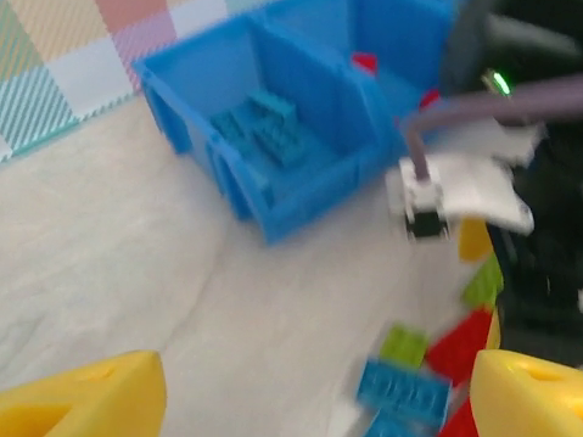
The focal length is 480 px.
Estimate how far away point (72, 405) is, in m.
0.068
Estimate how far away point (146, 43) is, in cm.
65.6
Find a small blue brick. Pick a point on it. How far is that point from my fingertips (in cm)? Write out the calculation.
Where the fingertips would meet: at (318, 375), depth ≈ 9.3 cm
Small blue brick: at (414, 397), depth ≈ 34.1 cm
Ahead = object depth - fingertip depth = 34.1 - 9.3 = 24.8 cm
Right of the fingertips ≈ 7.1 cm
Down from the fingertips ≈ 11.0 cm
Straight-line distance = √(ahead² + right² + down²) = √(24.8² + 7.1² + 11.0²) = 28.0 cm
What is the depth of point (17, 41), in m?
0.550
